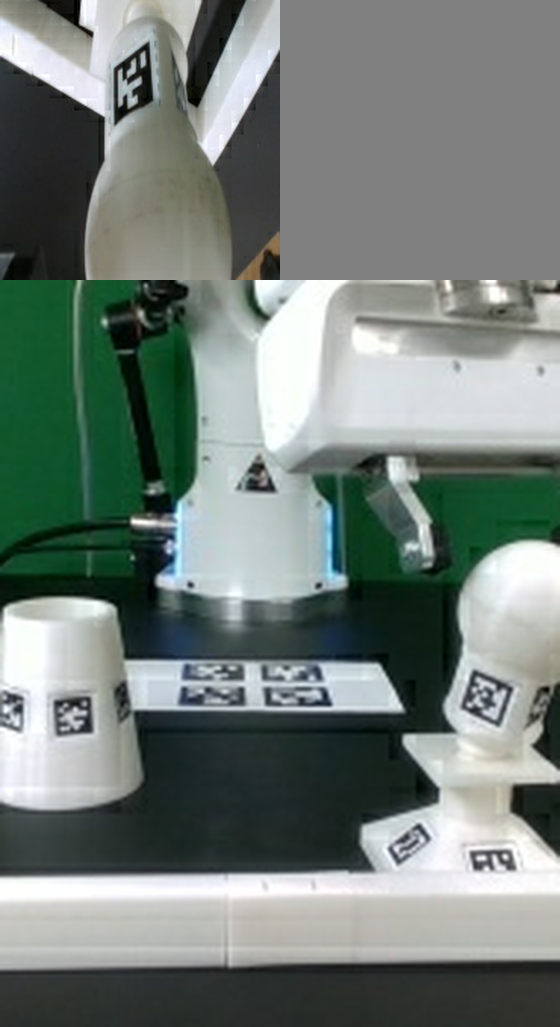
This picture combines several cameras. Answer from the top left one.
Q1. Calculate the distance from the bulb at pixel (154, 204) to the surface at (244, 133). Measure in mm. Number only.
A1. 205

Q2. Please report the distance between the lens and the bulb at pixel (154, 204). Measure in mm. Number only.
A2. 81

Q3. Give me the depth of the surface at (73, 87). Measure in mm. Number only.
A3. 197

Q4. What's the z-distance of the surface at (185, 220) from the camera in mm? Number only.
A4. 80

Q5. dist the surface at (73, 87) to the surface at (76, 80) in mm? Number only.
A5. 5

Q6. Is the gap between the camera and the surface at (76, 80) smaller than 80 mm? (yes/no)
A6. no

